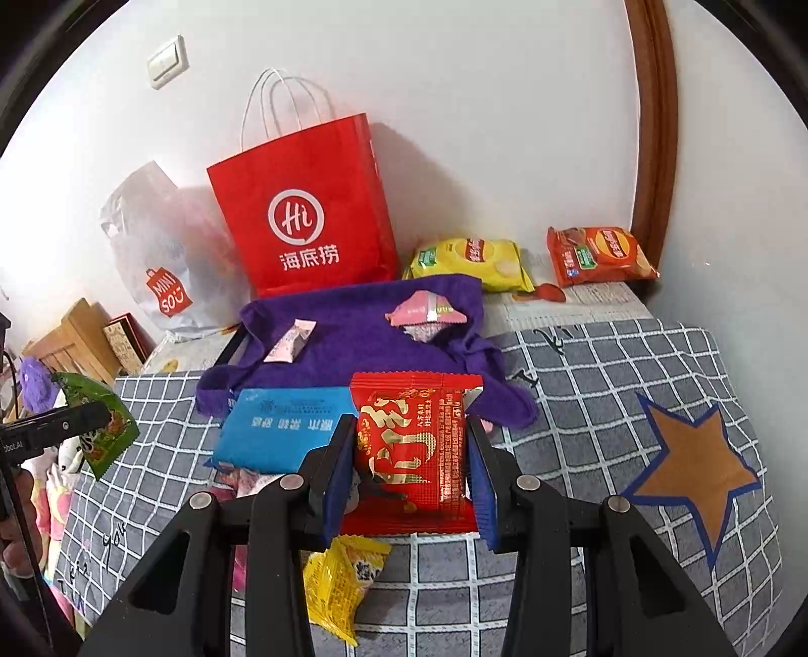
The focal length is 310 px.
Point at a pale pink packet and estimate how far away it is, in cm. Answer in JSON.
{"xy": [293, 340], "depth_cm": 38.1}
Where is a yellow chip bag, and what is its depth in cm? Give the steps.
Pixel: (492, 261)
Edge pixels: (411, 262), (522, 267)
Size in pixels = sqrt((522 - 411)^2 + (267 - 262)^2) = 111 px
True size ≈ 16.5 cm
Distance = focal length * true size / size in pixels = 310 * 16.5 / 111 = 46.1 cm
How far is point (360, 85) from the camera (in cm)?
33.3
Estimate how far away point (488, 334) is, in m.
0.370
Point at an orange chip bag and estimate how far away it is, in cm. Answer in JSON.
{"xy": [607, 254], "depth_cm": 42.1}
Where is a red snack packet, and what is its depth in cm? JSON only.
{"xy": [410, 425], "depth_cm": 10.5}
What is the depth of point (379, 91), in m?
0.341
